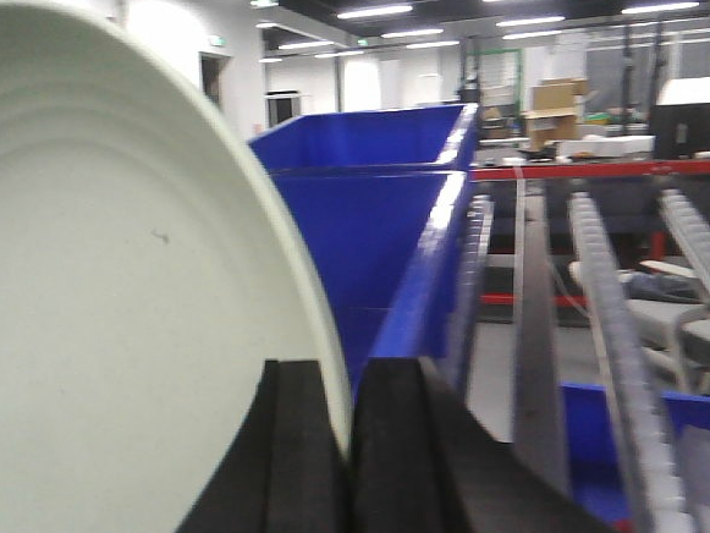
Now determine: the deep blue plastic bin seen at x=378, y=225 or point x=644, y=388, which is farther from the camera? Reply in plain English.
The deep blue plastic bin seen at x=378, y=225, it's more distant.

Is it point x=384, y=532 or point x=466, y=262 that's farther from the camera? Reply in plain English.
That's point x=466, y=262.

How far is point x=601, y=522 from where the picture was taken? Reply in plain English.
75 mm.

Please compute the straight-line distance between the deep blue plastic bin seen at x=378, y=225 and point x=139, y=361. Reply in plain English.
Somewhere around 528 mm.

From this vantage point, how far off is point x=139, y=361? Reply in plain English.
It's 181 mm away.

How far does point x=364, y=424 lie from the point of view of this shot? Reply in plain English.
98 mm, roughly.

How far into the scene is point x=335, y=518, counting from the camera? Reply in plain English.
Depth: 78 mm.

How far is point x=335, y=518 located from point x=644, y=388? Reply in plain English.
My estimate is 555 mm.

